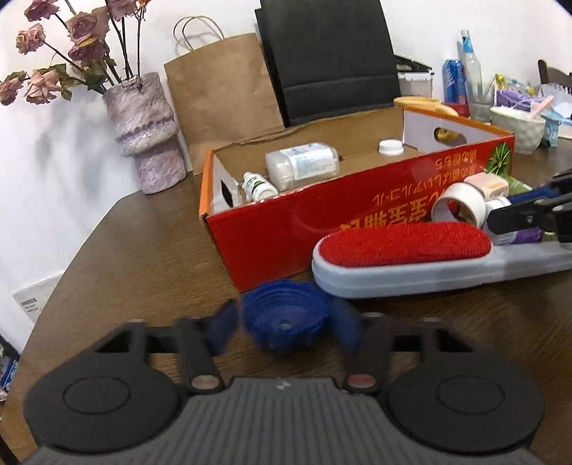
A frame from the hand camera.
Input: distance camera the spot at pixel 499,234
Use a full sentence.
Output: In this image, the depth of the spot at pixel 499,234 is roughly 0.149 m.
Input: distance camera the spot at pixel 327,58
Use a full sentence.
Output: In this image, the depth of the spot at pixel 327,58 is roughly 0.422 m.
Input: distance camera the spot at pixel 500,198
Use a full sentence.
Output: In this image, the depth of the spot at pixel 500,198 is roughly 0.176 m.
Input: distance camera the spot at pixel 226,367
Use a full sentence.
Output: In this image, the depth of the spot at pixel 226,367 is roughly 0.150 m.
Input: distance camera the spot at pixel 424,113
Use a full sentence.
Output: In this image, the depth of the spot at pixel 424,113 is roughly 0.341 m.
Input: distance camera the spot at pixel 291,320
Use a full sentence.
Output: In this image, the depth of the spot at pixel 291,320 is roughly 0.144 m.
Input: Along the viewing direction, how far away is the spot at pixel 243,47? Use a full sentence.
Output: From where the picture was taken, the spot at pixel 243,47 is about 0.427 m away.
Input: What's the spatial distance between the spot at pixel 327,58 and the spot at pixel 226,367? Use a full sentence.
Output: The distance of the spot at pixel 327,58 from the spot at pixel 226,367 is about 0.517 m.
